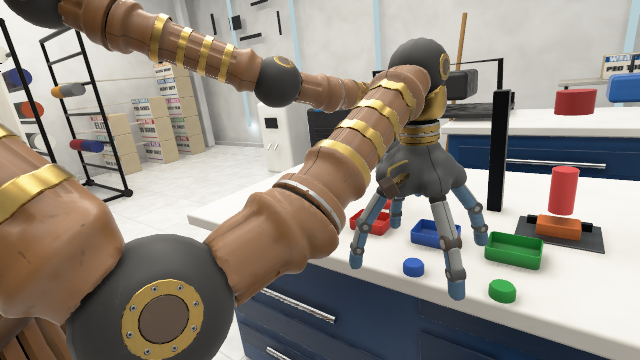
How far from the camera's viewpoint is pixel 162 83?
6051 millimetres

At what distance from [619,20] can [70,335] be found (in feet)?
14.24

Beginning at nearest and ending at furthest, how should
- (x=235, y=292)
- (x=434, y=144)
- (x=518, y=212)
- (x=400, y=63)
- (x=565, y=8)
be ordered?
(x=235, y=292) → (x=400, y=63) → (x=434, y=144) → (x=518, y=212) → (x=565, y=8)

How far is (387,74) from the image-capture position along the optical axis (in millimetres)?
391

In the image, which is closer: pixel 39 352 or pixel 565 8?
pixel 39 352

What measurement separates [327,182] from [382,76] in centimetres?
17.5

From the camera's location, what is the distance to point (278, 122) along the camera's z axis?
4041 mm

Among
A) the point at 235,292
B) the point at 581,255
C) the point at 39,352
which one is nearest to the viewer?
the point at 235,292

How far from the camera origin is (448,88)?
209.7 centimetres

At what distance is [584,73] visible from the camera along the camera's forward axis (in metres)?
3.24

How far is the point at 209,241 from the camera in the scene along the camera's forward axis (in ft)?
0.83

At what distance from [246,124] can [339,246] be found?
19.430 ft

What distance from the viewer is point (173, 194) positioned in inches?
156.67

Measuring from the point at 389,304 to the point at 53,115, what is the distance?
6048 mm

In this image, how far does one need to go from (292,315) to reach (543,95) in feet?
12.18

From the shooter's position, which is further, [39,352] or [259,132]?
[259,132]

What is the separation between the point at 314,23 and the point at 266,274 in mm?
5204

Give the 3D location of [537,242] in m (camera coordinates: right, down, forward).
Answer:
(0.512, 0.147, 0.758)

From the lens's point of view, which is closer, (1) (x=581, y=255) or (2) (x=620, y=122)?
(1) (x=581, y=255)

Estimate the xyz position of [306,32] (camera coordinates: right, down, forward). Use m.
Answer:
(-0.209, -2.285, 4.987)

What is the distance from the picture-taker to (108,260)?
0.20m

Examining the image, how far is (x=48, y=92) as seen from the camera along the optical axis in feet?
15.96

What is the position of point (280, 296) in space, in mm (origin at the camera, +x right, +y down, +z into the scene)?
(-138, 406, 1121)
